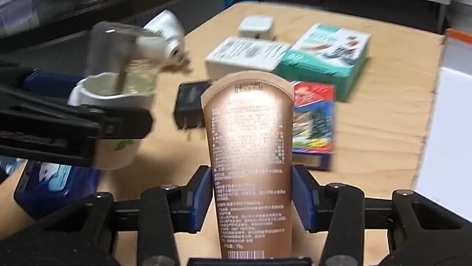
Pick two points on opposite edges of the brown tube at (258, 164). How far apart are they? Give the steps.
True size ≈ 3.4 cm
Edges: (210, 164), (292, 164)
Size in pixels = 292 - 210 = 82 px
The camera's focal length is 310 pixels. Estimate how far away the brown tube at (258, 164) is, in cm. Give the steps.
Depth = focal length * true size / size in pixels = 310 * 3.4 / 82 = 12.9 cm
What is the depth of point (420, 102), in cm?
28.1
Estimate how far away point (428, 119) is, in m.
0.26
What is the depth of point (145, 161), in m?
0.25
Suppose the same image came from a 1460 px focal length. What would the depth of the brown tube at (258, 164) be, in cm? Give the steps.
Depth = focal length * true size / size in pixels = 1460 * 3.4 / 82 = 60.5 cm
